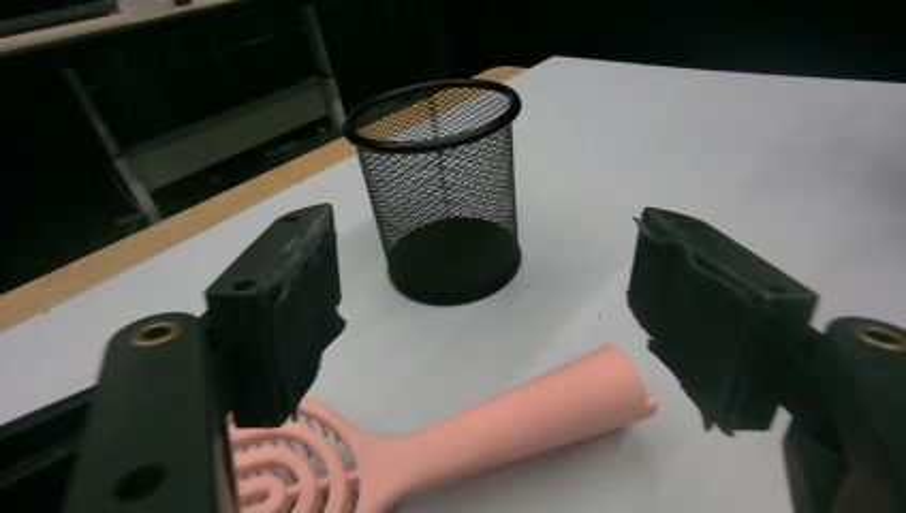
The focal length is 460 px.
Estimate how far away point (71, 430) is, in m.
0.064
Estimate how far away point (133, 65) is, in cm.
141.5
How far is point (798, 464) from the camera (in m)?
0.068
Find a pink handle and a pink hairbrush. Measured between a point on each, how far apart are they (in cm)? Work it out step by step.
Pink handle: pixel (590, 398), depth ~ 16.7 cm
Pink hairbrush: pixel (315, 467), depth ~ 17.3 cm
Difference in the image plane ~ 10.5 cm
Depth difference = 17.3 - 16.7 = 0.6 cm
Straight-line distance = sqrt(difference in the image plane**2 + depth difference**2) = sqrt(10.5**2 + 0.6**2) = 10.5 cm
